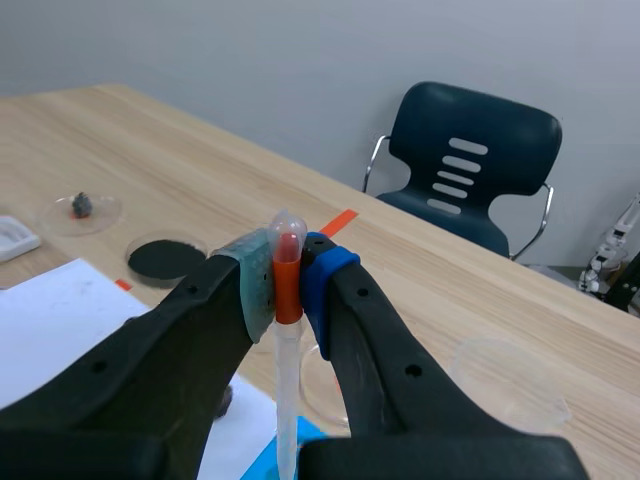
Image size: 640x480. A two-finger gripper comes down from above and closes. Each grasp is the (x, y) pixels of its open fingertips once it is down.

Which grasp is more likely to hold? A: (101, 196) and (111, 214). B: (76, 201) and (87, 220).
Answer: B

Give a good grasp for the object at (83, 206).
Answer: [[70, 214], [94, 205]]

